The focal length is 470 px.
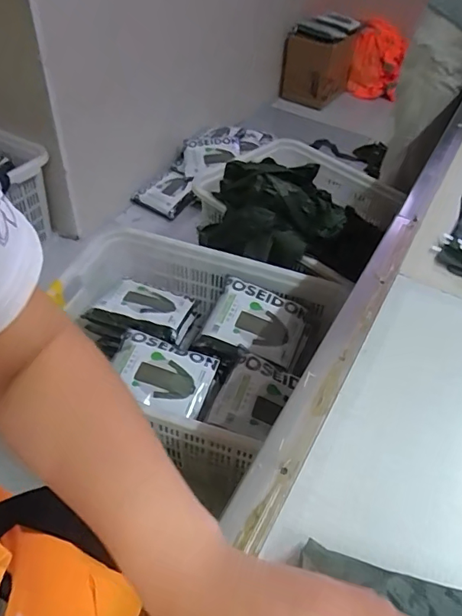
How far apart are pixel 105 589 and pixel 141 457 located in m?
0.185

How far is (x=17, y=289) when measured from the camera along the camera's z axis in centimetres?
27.8

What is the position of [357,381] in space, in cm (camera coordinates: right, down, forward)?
(16.4, 9.5, 60.2)

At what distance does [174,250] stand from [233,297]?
9.46 inches

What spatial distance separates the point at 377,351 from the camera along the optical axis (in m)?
0.636

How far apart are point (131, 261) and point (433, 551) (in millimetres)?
1202

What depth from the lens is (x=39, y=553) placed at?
1.160 ft

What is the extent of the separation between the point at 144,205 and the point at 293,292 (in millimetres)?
1044

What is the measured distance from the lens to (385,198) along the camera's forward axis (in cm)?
182.0

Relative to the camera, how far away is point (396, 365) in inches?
24.64

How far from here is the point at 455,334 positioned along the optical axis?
0.668 m

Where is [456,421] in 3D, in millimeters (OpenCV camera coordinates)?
(284, 142, 577)

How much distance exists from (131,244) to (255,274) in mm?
397

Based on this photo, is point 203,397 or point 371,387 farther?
point 203,397

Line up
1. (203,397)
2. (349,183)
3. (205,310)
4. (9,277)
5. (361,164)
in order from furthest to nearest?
(361,164)
(349,183)
(205,310)
(203,397)
(9,277)

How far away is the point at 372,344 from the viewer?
2.098 ft

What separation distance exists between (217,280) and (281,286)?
0.199 metres

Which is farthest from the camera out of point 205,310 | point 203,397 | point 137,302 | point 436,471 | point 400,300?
point 205,310

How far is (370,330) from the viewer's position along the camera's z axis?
653 millimetres

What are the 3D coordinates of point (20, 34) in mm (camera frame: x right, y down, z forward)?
(-604, -788, 1421)

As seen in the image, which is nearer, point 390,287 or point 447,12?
point 390,287

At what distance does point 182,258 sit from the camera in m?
1.420

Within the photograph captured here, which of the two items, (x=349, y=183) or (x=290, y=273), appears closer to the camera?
(x=290, y=273)
